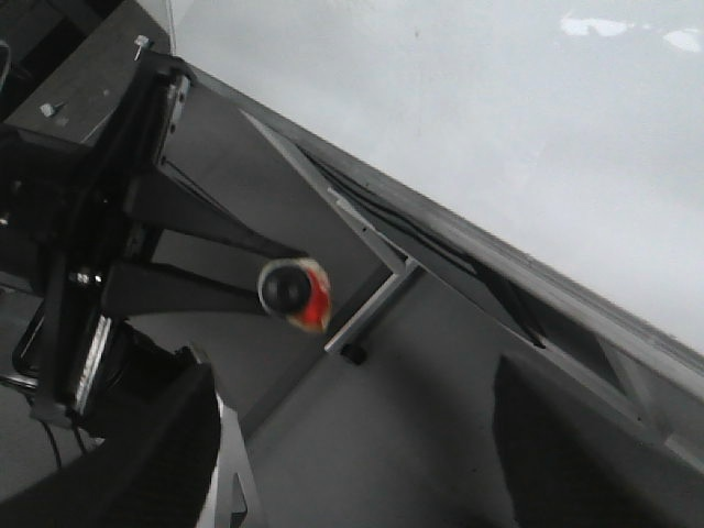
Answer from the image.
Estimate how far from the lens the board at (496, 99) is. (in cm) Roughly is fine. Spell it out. thirty centimetres
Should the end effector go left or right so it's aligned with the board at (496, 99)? right
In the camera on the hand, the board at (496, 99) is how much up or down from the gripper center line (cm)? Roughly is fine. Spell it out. five centimetres up
